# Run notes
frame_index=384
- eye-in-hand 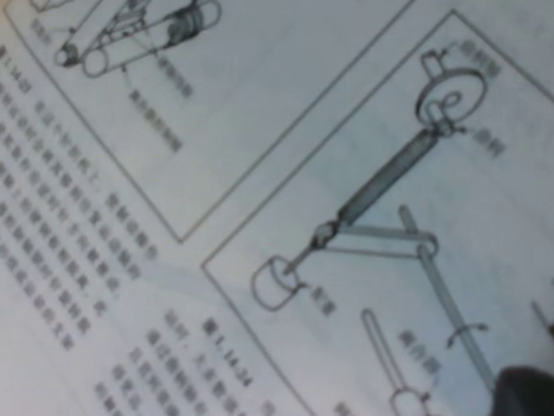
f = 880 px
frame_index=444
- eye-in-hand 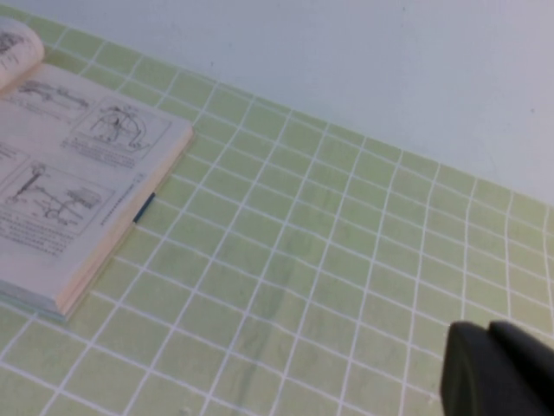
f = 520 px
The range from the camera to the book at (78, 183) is 477 millimeters.
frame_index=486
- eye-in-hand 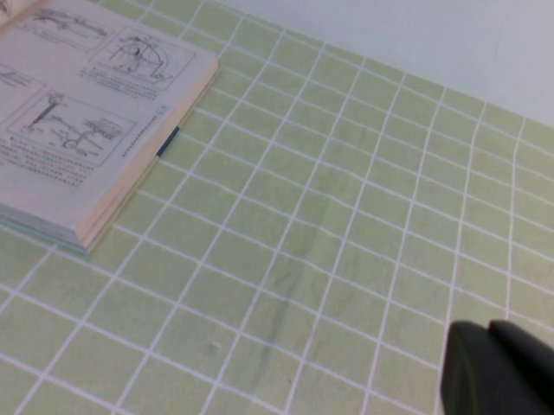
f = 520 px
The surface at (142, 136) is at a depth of 438 millimeters.
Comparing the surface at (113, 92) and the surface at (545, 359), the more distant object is the surface at (113, 92).
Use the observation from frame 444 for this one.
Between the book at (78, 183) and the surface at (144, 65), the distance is 233 millimeters.
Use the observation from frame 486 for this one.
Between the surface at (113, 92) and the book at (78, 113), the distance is 41 millimeters.
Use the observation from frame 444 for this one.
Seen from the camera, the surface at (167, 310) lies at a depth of 433 millimeters.
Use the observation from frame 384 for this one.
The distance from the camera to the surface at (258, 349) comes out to 153 millimeters.
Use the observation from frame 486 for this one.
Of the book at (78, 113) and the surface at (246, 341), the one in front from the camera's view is the surface at (246, 341).
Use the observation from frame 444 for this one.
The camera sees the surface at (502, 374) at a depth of 92 millimeters.
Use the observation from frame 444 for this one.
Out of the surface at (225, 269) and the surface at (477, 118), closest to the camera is the surface at (225, 269).
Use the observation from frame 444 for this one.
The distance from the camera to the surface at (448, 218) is 607 millimeters.
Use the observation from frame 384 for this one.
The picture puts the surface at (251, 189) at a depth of 156 millimeters.
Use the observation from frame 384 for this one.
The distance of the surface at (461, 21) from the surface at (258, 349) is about 64 millimeters.
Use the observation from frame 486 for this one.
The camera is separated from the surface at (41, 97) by 439 millimeters.
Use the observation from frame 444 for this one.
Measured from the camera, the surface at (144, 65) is 648 millimeters away.
